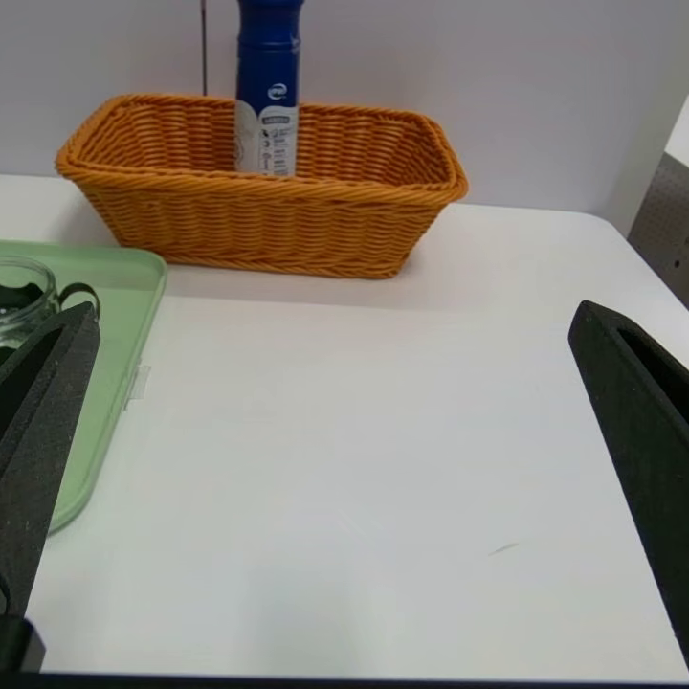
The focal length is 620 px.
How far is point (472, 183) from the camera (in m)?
0.61
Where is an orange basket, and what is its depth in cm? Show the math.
Position in the image: (331, 221)
Endpoints: (60, 173), (458, 198)
Apparent size = sqrt((458 - 60)**2 + (198 - 173)**2) = 399 px
Real size ~ 27.2 cm
Depth = focal length * real size / apparent size = 620 * 27.2 / 399 = 42.3 cm
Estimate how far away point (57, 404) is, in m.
0.10
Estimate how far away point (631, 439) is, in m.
0.10
